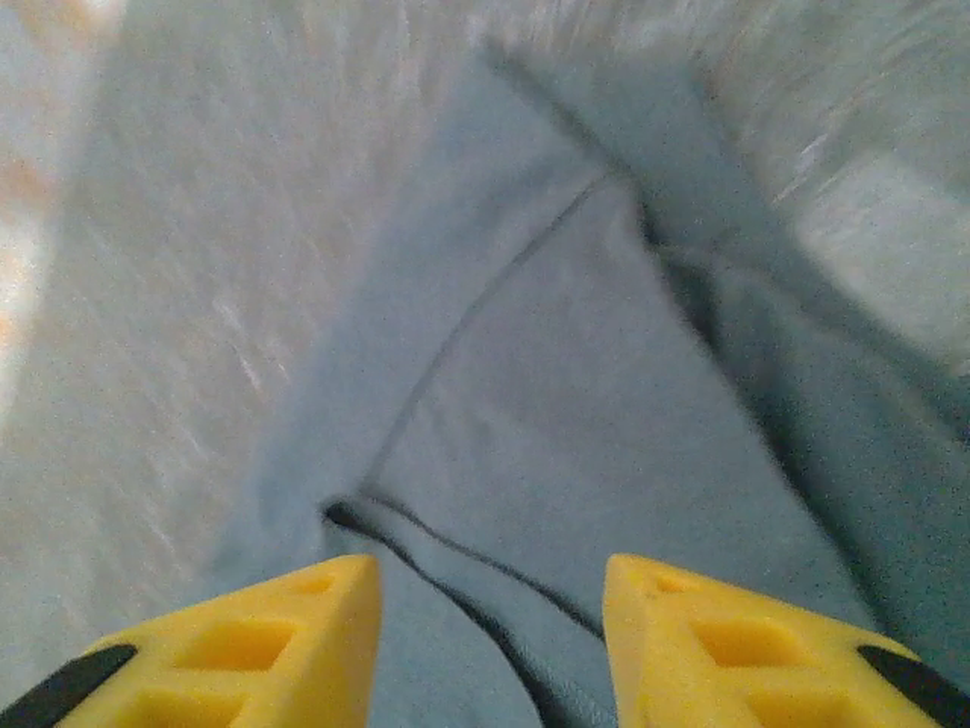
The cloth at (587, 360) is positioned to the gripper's right.
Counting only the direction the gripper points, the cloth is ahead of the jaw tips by 8.8 centimetres.
